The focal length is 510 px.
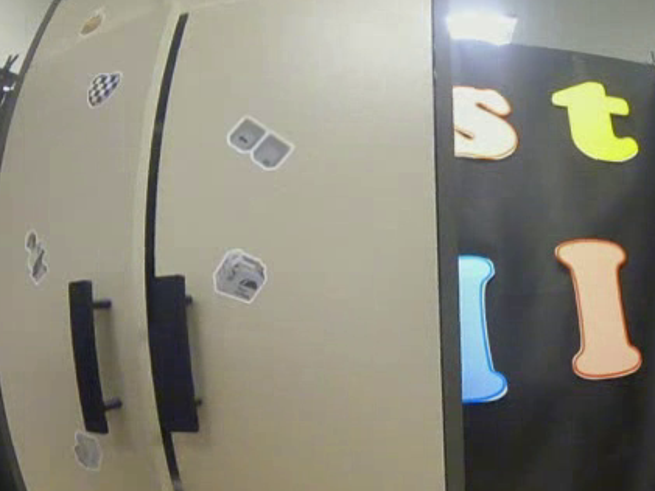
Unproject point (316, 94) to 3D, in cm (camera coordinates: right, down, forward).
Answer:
(-1.5, -14.7, 40.9)

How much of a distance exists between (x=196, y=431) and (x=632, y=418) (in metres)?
0.84

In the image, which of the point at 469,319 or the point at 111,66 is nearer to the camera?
the point at 111,66

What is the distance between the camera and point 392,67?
1.321 feet

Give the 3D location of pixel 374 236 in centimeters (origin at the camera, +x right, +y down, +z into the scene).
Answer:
(3.6, -0.8, 38.5)

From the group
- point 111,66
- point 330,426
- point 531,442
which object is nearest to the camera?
point 330,426

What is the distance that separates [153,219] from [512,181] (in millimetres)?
736

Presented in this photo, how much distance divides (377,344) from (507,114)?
81.4cm

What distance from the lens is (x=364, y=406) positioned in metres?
0.37

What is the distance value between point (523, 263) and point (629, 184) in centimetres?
35.2

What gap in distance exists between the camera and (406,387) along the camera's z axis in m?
0.37

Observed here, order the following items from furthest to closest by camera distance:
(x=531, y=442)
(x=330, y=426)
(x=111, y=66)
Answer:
(x=531, y=442)
(x=111, y=66)
(x=330, y=426)

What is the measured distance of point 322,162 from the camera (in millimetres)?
399

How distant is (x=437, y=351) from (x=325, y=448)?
0.13m

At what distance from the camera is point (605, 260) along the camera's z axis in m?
0.86

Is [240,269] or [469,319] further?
[469,319]

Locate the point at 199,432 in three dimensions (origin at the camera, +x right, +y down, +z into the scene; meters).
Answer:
(-0.117, 0.173, 0.388)

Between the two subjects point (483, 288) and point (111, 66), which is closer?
point (111, 66)

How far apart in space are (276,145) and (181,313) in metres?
0.17

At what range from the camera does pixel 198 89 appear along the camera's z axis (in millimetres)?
431

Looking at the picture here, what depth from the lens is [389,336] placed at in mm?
374

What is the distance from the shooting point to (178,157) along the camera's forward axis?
1.384 ft

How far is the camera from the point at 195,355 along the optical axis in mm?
396
